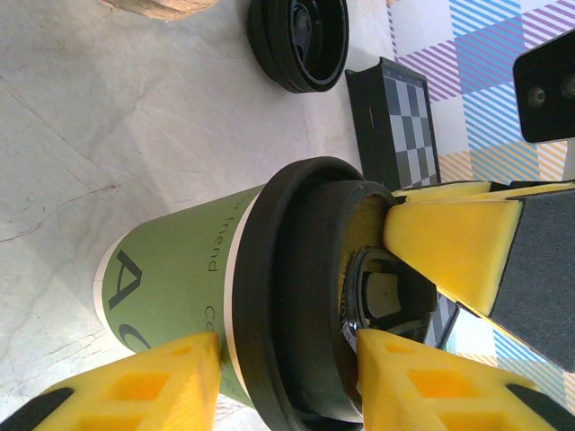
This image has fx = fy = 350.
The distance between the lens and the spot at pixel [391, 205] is five inches.
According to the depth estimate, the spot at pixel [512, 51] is twenty inches from the camera.
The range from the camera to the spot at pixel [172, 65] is eight inches.
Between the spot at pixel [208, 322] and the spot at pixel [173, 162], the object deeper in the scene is the spot at pixel [173, 162].
